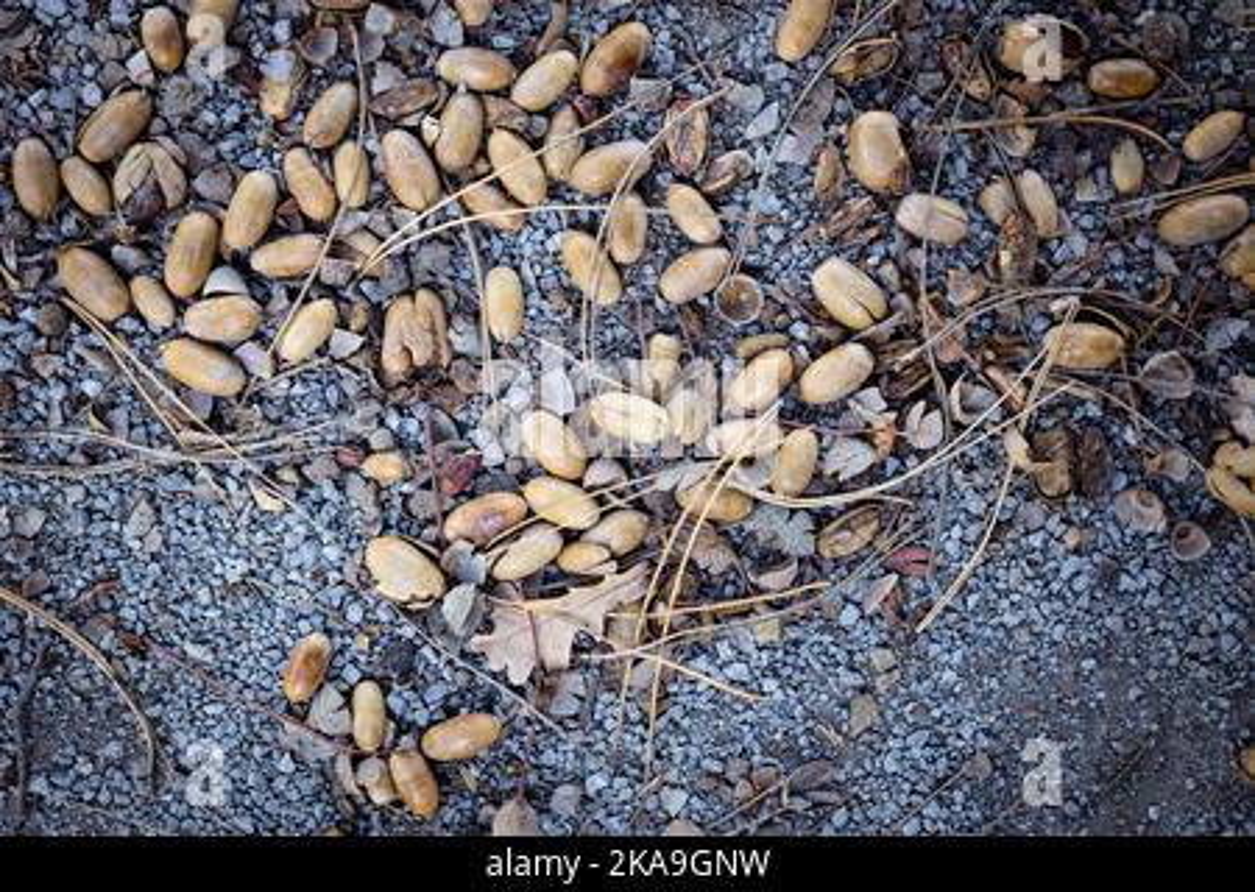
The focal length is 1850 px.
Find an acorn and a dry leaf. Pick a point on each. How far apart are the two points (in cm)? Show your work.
Acorn: pixel (202, 366), depth ≈ 51.5 cm
Dry leaf: pixel (553, 625), depth ≈ 52.0 cm
Gap in the image plane ≈ 12.2 cm
Depth gap = 52.0 − 51.5 = 0.5 cm
Straight-line distance = √(gap in the image plane² + depth gap²) = √(12.2² + 0.5²) = 12.2 cm
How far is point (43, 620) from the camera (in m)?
0.523
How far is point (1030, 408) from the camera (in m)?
0.517
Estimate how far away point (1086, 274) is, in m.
0.519
